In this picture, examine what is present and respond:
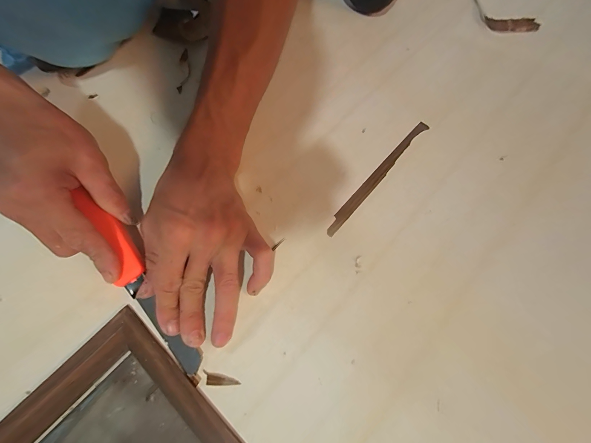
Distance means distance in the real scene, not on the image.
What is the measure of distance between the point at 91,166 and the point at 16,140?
4.6 centimetres

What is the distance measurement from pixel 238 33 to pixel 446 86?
0.24 meters

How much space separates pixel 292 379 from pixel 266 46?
10.73 inches

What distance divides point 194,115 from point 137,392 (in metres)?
1.05

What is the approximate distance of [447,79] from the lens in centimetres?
32.8

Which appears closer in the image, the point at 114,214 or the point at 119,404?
the point at 114,214

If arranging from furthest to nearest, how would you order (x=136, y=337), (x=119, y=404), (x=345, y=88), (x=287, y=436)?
(x=119, y=404), (x=345, y=88), (x=136, y=337), (x=287, y=436)

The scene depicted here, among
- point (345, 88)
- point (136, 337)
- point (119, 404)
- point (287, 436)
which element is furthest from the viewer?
point (119, 404)

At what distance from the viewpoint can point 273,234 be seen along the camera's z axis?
0.26 meters

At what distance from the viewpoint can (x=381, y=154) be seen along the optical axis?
28.9cm

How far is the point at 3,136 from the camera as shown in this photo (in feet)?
0.66

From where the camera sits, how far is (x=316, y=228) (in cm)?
25.8

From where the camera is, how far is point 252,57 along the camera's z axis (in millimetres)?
234

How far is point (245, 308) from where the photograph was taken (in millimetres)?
229

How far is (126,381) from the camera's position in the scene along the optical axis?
3.102ft

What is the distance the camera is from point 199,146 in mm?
230

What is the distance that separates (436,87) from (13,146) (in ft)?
1.32

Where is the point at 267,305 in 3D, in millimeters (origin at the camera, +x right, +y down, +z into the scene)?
(-23, 69, 228)

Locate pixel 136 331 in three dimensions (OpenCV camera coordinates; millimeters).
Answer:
(-127, 88, 222)

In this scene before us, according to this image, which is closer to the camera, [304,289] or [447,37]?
[304,289]

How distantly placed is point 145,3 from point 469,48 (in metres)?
0.40

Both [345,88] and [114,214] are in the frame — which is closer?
[114,214]

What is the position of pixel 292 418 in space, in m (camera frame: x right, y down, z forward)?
(-0.002, 0.141, 0.199)
